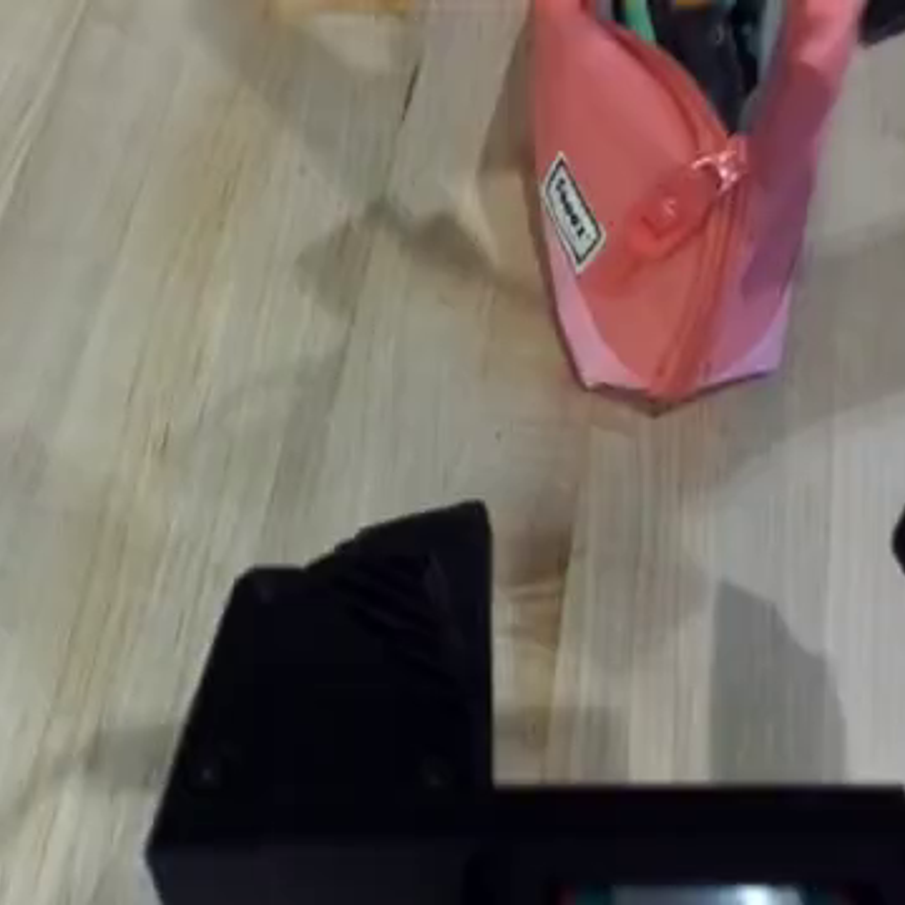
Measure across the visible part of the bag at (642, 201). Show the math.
Actual size: about 9.0 cm
Opposite edges: (541, 201), (808, 201)
Size in the image = 808 - 541 = 267 px
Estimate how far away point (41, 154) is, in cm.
35.2
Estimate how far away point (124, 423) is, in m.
0.320
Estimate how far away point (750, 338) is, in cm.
31.1
